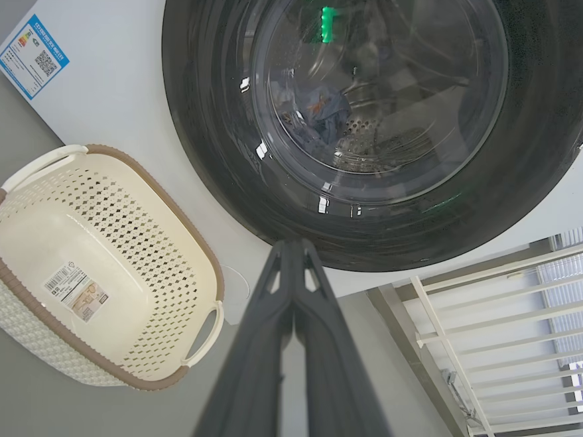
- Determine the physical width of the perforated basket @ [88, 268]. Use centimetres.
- Close to 28.1 centimetres.
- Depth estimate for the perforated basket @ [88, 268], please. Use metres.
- It's roughly 0.466 metres from the lens.
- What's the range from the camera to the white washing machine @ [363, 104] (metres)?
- 0.407 metres.
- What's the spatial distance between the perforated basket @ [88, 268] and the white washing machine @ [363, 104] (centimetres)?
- My estimate is 44.8 centimetres.
